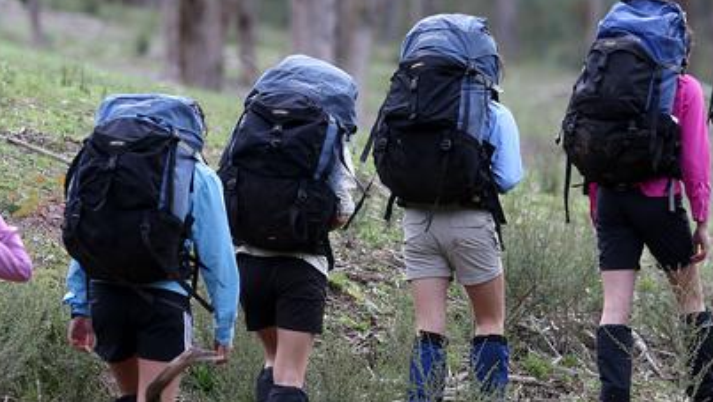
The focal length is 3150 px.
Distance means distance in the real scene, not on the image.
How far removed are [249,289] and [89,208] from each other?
1558 millimetres

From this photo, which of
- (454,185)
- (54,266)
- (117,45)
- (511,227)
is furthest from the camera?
(117,45)

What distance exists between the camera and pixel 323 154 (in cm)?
1236

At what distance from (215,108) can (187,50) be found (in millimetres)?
12298

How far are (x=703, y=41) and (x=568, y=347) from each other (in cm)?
6169

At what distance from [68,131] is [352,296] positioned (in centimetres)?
340

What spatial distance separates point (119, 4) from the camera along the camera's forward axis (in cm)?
7409

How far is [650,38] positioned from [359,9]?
27.1m

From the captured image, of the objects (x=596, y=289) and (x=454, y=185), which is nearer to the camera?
(x=454, y=185)

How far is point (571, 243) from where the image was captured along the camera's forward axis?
63.0ft

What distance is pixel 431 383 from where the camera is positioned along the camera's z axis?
44.2 feet

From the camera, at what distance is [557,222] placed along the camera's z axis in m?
21.2

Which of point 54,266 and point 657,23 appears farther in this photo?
point 54,266

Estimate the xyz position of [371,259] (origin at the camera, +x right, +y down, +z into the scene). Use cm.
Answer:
(9, 36, 1917)

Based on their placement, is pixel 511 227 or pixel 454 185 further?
pixel 511 227

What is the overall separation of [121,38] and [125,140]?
4491cm

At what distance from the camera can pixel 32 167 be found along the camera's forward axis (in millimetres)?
18364

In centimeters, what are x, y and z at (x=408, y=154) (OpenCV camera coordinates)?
(22, -19, 1320)

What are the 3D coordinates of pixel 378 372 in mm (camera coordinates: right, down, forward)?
(109, 847, 15533)

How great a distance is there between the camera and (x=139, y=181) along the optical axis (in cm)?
1121

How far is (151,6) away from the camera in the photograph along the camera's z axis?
78.6m

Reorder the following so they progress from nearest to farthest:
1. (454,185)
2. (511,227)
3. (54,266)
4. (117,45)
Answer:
(454,185) → (54,266) → (511,227) → (117,45)

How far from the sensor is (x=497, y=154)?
13.3 meters
